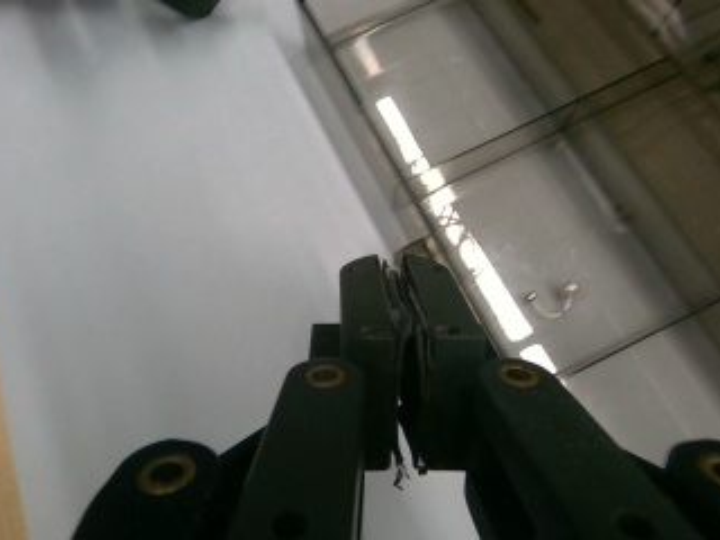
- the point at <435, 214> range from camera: 7 in.
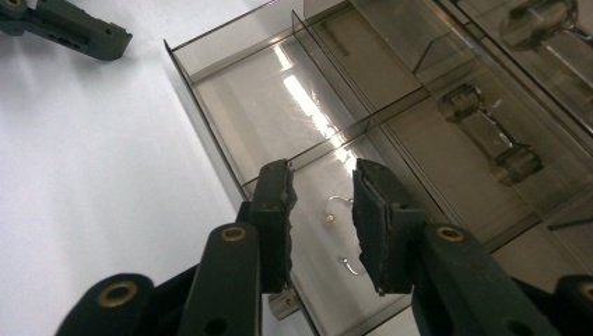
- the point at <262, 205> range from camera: 3 in.
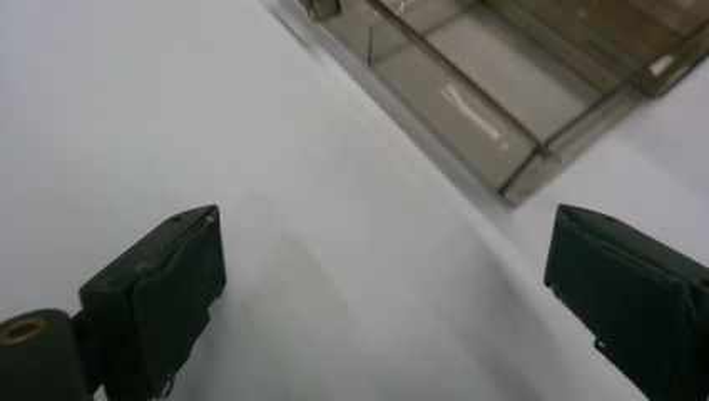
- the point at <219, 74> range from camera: 6 in.
